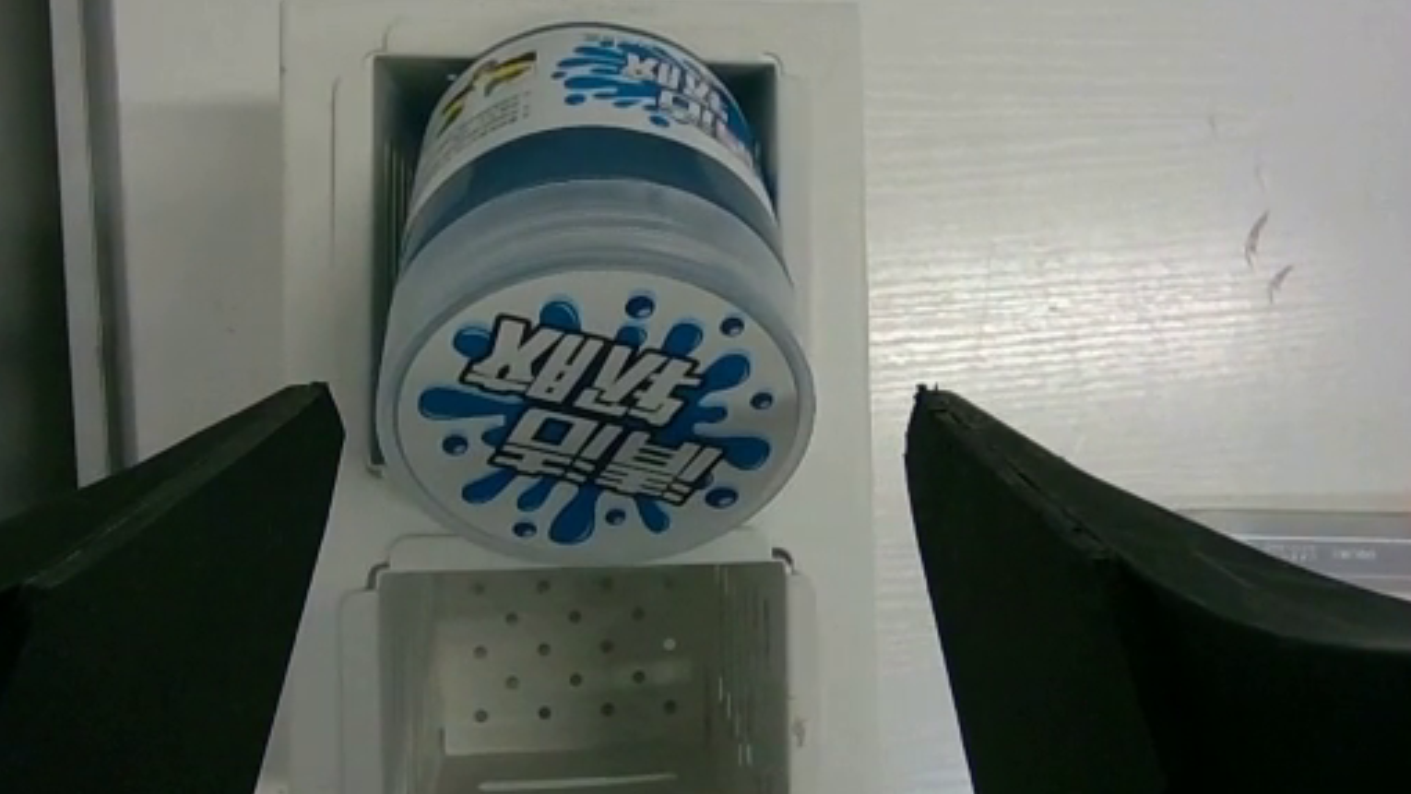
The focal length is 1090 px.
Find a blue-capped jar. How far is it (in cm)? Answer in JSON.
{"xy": [598, 397], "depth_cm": 15.4}
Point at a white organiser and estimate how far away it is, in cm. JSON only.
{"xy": [629, 751], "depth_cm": 29.1}
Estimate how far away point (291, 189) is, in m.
0.19
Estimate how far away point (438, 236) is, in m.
0.16
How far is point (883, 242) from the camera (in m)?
0.33
